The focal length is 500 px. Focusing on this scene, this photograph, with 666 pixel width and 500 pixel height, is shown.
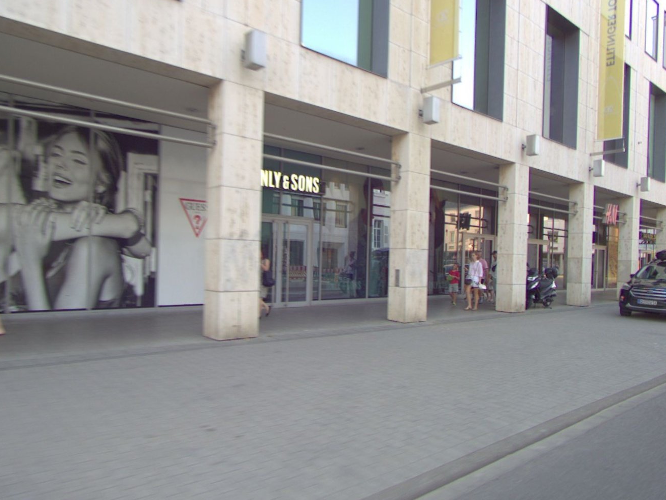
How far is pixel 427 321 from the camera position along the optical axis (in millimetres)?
11888

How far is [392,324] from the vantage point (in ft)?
36.1

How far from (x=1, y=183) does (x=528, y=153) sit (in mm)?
13859

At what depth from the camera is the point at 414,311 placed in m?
12.0

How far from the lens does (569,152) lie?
17597 mm

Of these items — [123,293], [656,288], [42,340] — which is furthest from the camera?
[656,288]

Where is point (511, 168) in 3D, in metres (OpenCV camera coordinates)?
(5.15, -2.28, 15.47)

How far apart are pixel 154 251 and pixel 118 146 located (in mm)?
2286

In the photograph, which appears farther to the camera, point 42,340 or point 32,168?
point 32,168

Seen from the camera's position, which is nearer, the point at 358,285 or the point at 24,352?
the point at 24,352

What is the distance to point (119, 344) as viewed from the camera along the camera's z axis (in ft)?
24.1

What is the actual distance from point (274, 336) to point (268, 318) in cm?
200

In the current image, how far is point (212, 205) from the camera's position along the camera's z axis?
336 inches

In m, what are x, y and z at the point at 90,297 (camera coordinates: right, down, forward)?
(-4.98, 0.92, 9.84)

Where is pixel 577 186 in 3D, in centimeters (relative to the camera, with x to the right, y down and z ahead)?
(859, -214, 1907)

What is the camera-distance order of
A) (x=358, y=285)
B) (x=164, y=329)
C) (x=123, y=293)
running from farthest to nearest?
(x=358, y=285), (x=123, y=293), (x=164, y=329)

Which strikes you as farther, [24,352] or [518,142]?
[518,142]

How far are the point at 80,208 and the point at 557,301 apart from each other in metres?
16.5

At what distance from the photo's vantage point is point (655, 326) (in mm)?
13118

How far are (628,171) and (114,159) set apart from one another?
775 inches

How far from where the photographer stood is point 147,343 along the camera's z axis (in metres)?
7.54

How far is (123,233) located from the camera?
10.3m

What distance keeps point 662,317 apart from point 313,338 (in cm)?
1177
